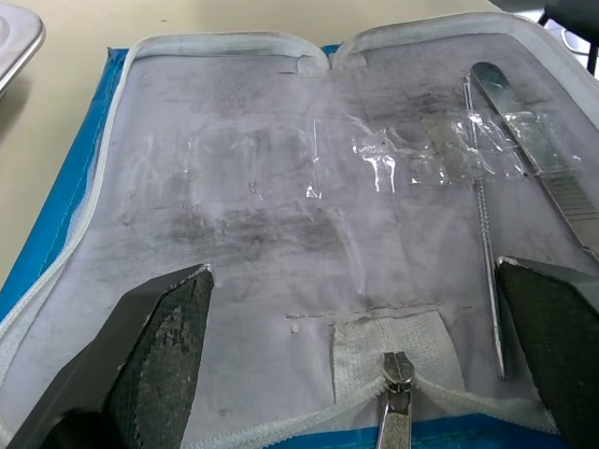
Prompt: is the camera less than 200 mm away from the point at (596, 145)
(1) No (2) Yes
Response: 2

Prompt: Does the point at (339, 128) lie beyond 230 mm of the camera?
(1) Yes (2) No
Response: 2

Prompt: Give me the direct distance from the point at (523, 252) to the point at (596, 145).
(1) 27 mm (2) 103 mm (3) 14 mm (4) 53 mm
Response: 4

